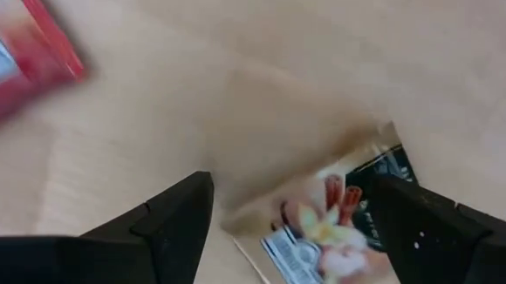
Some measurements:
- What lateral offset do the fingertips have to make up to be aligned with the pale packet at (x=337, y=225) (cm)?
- Estimate: 2.0 cm to the right.
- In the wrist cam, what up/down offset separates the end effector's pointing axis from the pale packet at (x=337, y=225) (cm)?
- It's 2.2 cm down.
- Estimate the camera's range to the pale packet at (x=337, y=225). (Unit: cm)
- That's 11.6 cm.
